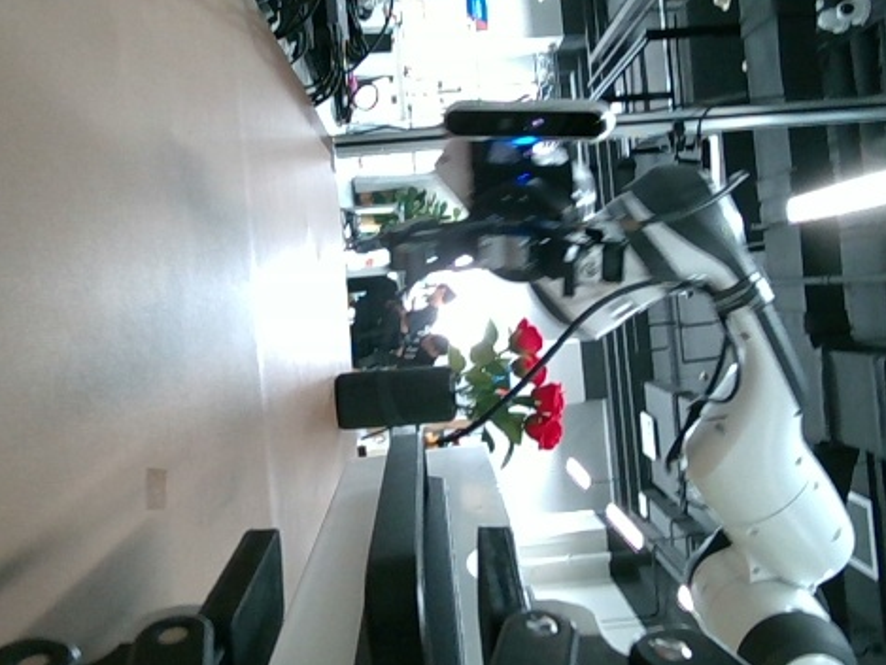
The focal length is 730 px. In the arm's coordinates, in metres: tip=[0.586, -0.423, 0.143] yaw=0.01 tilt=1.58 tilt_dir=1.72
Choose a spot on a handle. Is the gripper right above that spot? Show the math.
Handle: pixel (397, 546)
Where the gripper would land: (381, 566)
Offset right in the picture ~ -0.002 m
Offset up in the picture ~ 0.009 m
Picture right, in the arm's axes = (cos(yaw), sin(yaw)) = (cos(0.01), sin(0.01)) = (1.000, 0.010)
Picture up, in the arm's axes = (-sin(yaw), cos(yaw)) = (-0.010, 1.000)
Move = offset right * picture right + offset up * picture up = -0.002 * (1.000, 0.010) + 0.009 * (-0.010, 1.000) = (-0.002, 0.009) m
Goal = tip + move = (0.586, -0.423) + (-0.002, 0.009) = (0.584, -0.414) m
Length of the move = sqrt((-0.002)**2 + 0.009**2) = 0.009 m
Lined up (within 0.02 m)? 0.009 < 0.02, so yes
